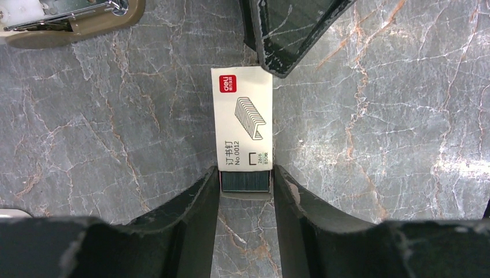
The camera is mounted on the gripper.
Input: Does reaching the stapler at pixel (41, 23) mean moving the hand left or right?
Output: left
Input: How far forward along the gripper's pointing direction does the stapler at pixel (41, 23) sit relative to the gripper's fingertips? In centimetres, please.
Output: 3.6
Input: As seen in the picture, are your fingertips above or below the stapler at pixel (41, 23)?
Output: below
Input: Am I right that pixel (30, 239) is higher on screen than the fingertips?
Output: no
